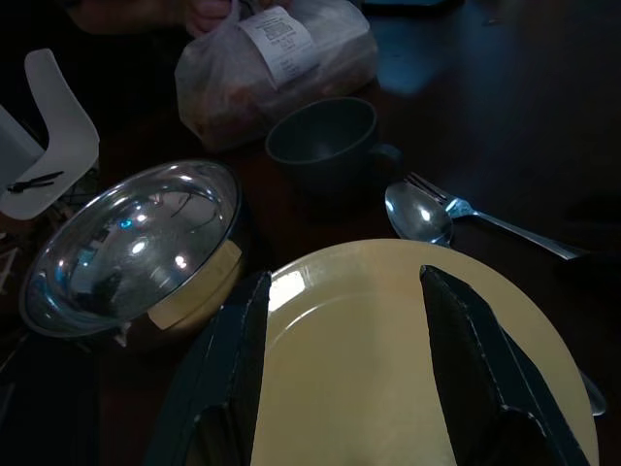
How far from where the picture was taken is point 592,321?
0.691 ft

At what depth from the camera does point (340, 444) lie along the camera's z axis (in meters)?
0.20

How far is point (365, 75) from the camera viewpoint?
46.1 centimetres

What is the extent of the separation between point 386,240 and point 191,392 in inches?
8.52

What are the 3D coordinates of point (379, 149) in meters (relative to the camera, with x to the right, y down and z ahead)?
(0.049, -0.061, 0.290)

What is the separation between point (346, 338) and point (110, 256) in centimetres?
19.7

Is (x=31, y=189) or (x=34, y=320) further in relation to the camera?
(x=31, y=189)

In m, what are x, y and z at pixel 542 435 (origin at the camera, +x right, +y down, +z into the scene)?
(0.035, 0.031, 0.060)

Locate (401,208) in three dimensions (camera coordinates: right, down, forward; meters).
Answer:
(0.063, -0.017, 0.284)

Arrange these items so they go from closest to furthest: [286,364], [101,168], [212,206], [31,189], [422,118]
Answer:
[286,364]
[212,206]
[422,118]
[101,168]
[31,189]

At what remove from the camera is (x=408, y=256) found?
0.26 metres

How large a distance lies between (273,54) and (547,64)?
27.2cm

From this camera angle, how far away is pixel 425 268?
10.8 centimetres

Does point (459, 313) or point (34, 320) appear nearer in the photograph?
point (459, 313)

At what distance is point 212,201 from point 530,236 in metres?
0.23

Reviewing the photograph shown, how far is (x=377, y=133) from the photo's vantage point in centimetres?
30.0

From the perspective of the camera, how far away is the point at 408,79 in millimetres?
454

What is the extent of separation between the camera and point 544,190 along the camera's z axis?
281 millimetres

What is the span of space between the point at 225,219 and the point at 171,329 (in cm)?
8.6

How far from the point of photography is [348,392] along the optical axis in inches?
8.66

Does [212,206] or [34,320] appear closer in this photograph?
[34,320]

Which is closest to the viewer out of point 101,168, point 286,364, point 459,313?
point 459,313

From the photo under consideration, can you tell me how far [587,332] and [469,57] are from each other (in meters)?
0.35
